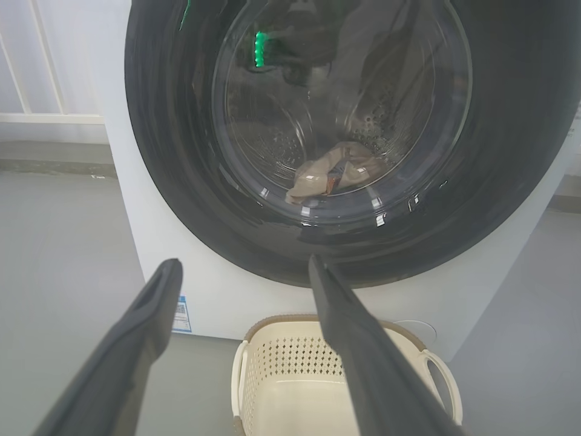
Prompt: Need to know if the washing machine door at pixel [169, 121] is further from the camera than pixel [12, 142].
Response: no

